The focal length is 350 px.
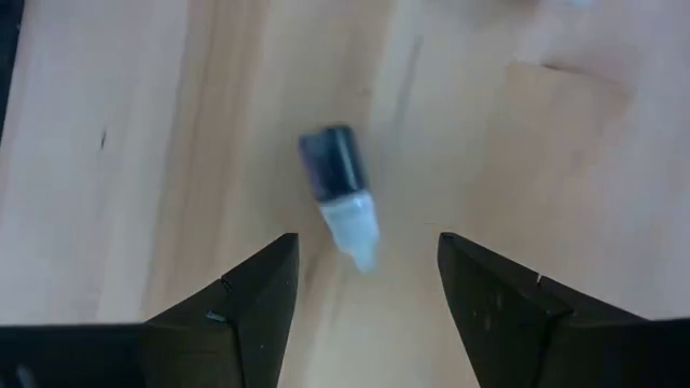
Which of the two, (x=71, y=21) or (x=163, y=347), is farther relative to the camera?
(x=71, y=21)

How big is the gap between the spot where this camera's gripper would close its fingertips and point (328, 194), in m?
0.025

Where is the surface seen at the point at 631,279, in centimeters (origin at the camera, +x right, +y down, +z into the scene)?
(10.0, 3.0, 12.2)

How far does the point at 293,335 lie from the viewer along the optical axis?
132mm

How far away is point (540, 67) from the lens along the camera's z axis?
0.121 m

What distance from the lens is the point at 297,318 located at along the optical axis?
5.18 inches

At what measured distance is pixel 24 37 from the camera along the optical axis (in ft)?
0.443

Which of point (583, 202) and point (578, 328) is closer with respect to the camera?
point (578, 328)

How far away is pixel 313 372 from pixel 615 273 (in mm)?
114

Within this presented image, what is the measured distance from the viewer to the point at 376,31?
0.125 m

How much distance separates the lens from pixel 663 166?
0.119 metres

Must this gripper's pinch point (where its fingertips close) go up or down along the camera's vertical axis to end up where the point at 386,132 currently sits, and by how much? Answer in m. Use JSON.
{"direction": "up", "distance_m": 0.041}

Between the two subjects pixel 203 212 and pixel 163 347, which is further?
pixel 203 212

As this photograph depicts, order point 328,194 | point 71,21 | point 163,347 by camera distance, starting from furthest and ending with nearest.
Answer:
point 71,21 → point 328,194 → point 163,347

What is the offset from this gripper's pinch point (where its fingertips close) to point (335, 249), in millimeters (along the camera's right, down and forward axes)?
(-14, 2, 20)

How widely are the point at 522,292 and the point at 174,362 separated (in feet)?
0.211

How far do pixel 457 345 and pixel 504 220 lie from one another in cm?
4.8

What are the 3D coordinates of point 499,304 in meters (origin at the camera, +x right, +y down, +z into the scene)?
(0.035, 0.025, 0.079)

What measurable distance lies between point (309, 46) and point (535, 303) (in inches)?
4.22

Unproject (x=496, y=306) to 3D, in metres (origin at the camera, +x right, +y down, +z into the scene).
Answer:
(0.035, 0.026, 0.080)

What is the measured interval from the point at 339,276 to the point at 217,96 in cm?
8.1

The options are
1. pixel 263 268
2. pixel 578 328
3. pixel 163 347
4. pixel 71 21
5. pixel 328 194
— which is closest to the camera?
pixel 163 347

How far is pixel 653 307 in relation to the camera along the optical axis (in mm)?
121

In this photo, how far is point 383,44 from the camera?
0.125 metres

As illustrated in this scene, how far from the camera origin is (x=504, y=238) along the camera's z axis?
0.124 m

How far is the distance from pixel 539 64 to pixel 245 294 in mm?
121

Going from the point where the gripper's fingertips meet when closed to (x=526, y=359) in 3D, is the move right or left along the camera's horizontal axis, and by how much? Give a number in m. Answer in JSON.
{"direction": "right", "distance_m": 0.026}
